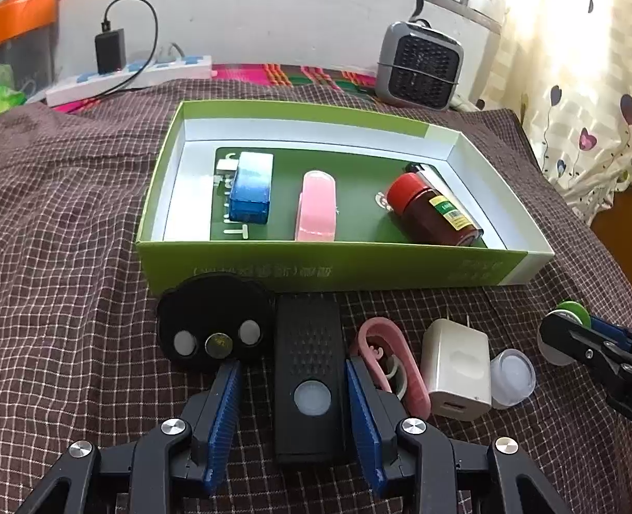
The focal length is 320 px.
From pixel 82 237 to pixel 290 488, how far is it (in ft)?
0.560

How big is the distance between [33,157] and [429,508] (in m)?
0.321

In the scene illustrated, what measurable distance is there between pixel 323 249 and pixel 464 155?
206 millimetres

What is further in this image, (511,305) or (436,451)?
(511,305)

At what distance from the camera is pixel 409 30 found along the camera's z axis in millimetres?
334

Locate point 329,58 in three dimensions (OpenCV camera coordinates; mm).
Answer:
(33, -380, 523)

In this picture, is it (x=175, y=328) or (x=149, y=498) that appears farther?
(x=175, y=328)

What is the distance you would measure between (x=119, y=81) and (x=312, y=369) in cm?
44.7

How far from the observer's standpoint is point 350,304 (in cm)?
15.1

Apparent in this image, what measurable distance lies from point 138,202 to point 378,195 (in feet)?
0.513

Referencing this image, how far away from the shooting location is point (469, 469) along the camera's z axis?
61 mm

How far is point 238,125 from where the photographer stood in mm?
220

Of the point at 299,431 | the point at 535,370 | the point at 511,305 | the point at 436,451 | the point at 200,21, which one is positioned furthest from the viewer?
the point at 200,21

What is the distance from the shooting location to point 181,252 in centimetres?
11.3

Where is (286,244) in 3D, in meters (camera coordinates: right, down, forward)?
(-0.011, -0.005, 0.120)

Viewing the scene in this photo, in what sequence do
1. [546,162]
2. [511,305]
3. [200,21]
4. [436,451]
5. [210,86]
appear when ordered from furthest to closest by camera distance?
[546,162] → [200,21] → [210,86] → [511,305] → [436,451]

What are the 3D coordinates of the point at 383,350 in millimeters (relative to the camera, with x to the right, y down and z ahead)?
(29, 39, 130)

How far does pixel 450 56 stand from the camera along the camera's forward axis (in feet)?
1.152

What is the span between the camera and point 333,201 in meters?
0.162

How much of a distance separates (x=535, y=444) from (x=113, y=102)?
0.446m

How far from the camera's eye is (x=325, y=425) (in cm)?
9.4

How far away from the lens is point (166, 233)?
0.154 m

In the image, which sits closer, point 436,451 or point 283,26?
point 436,451
